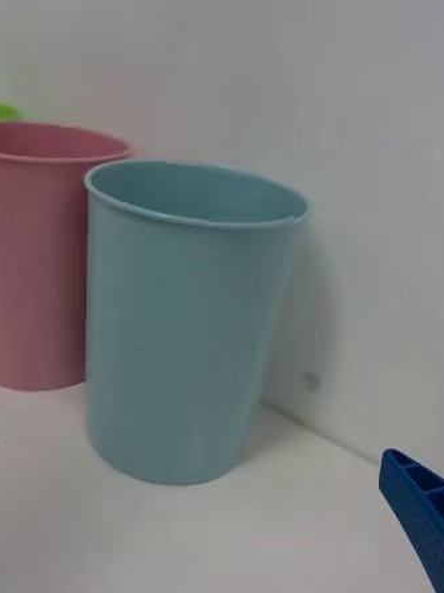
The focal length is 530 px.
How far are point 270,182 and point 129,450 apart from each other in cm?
24.2

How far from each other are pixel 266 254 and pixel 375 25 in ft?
0.628

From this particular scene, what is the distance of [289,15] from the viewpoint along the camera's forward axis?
0.417 metres

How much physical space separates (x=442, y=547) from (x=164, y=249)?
0.246 meters

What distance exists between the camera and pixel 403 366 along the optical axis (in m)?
0.445

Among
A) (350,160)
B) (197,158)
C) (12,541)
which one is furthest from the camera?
(197,158)

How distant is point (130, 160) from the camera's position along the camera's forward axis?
42.1 cm

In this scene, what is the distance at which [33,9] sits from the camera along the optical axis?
550mm

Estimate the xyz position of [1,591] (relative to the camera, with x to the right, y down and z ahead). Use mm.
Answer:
(-136, 183, 304)

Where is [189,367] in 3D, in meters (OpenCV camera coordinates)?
(-0.023, 0.050, 0.367)

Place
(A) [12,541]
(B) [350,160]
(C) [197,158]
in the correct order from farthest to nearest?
1. (C) [197,158]
2. (B) [350,160]
3. (A) [12,541]

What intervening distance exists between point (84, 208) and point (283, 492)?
0.282 m

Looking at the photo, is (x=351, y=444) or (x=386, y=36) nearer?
(x=386, y=36)

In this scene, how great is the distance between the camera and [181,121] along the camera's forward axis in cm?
49.3

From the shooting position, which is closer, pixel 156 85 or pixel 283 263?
pixel 283 263

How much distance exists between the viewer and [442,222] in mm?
400

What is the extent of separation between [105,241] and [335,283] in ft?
0.681

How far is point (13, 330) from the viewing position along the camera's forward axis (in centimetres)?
46.1

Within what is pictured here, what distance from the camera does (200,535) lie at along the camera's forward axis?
0.369 meters

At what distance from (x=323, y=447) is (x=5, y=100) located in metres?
0.528

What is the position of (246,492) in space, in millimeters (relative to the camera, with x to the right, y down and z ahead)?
(20, 157, 413)

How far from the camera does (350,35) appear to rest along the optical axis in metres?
0.398

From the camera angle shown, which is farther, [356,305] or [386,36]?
[356,305]
